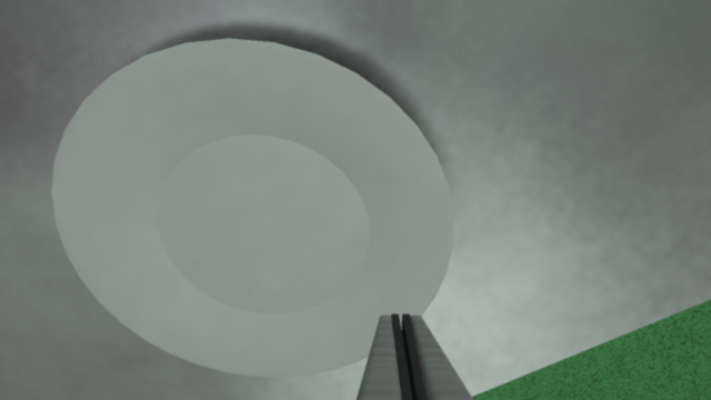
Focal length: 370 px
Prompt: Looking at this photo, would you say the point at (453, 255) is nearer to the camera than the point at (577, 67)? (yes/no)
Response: No.

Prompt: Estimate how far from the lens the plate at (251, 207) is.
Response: 20.6cm.

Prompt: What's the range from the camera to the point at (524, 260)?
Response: 23.1cm.

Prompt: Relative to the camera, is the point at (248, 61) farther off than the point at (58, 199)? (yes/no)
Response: No.

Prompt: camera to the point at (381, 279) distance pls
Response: 22.4cm.

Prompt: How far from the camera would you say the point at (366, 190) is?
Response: 20.0cm.

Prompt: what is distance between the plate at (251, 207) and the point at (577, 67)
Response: 18.0cm.

